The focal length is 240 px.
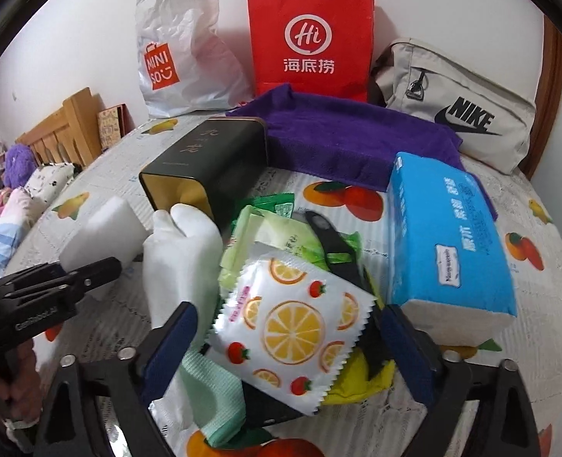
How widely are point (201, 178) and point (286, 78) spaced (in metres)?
0.352

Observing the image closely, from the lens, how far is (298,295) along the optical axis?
9.5 centimetres

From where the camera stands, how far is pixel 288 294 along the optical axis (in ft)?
0.316

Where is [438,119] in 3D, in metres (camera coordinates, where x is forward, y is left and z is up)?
(0.311, -0.271, 0.193)

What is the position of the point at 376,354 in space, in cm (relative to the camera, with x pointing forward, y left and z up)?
(9.1, -4.4, -5.8)

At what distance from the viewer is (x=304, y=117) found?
0.376 m

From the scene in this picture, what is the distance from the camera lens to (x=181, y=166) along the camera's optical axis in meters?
0.173

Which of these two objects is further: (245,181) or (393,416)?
(245,181)

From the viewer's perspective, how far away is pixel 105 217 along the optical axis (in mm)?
152

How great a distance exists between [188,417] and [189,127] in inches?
16.96

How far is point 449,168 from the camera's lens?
0.171 m

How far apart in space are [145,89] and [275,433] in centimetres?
60.0

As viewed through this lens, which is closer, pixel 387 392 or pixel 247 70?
pixel 387 392

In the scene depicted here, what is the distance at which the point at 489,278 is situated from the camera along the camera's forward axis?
96 mm

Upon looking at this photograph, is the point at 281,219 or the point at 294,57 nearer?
the point at 281,219

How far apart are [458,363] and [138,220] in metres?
0.229

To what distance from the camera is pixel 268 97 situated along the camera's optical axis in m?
0.392
